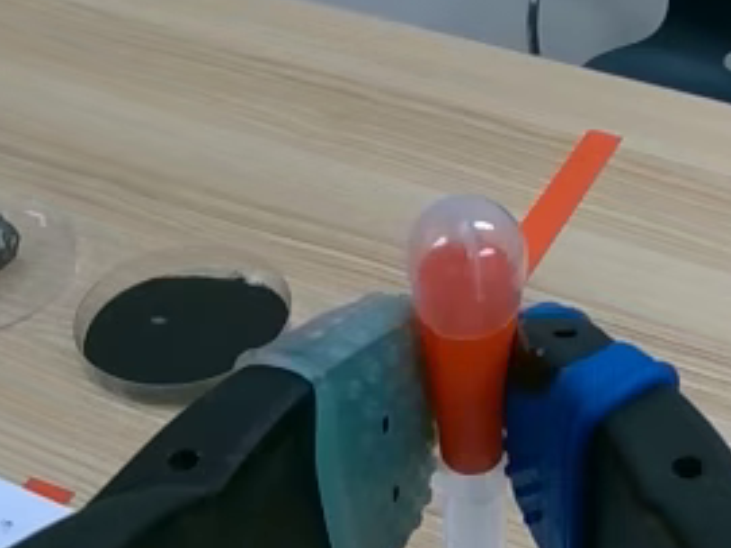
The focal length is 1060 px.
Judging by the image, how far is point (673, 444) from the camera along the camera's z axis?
3.44 inches

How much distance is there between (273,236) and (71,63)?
0.693ft

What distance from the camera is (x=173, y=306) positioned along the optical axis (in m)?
0.485

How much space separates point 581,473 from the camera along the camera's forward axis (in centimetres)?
9.7

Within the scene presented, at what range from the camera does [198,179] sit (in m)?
0.563

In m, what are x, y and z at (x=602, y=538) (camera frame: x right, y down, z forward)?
(0.022, 0.024, 0.095)

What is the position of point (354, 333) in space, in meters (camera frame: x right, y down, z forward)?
(-0.001, 0.006, 0.112)

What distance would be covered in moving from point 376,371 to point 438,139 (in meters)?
0.478

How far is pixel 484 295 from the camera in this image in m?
0.111

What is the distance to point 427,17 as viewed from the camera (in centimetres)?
128.9

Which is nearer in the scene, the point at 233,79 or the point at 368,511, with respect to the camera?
the point at 368,511

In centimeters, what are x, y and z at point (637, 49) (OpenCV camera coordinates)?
(31.3, -26.0, 119.8)

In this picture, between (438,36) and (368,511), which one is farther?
(438,36)

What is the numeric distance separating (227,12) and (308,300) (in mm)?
283

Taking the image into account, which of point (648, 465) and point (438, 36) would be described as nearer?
point (648, 465)

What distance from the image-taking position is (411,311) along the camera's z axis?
11.9cm

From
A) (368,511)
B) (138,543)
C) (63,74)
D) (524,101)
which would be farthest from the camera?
(63,74)

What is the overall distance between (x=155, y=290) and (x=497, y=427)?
386 millimetres

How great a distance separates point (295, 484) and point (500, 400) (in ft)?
0.106

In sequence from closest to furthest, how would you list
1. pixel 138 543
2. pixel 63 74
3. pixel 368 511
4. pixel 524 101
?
pixel 138 543 → pixel 368 511 → pixel 524 101 → pixel 63 74

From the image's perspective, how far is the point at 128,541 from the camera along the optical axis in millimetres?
78

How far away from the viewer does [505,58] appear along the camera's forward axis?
64.3 cm

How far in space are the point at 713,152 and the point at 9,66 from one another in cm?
40.6
